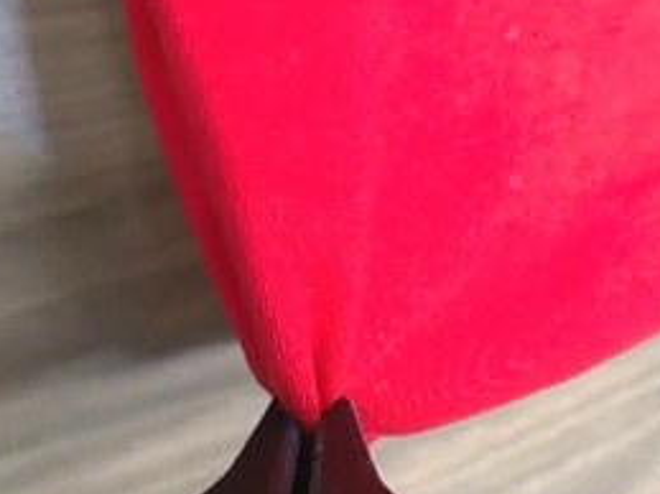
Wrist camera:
How far does the spot at pixel 245,212 lie from the point of view of this shot, in inches? A rough figure will do. -> 6
distance camera the spot at pixel 485,383
Report lengths in inches. A rough figure will do. -> 7
Please tell me whether the spot at pixel 230,352 or the spot at pixel 49,238 is farther from the camera. -> spot at pixel 230,352
